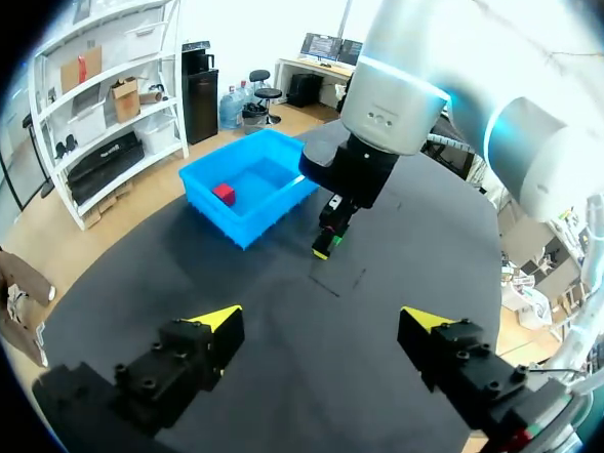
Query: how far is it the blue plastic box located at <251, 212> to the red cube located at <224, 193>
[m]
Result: 0.101 m
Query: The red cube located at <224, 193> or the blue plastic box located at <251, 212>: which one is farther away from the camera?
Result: The red cube
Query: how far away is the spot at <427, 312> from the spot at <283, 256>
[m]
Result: 0.248 m
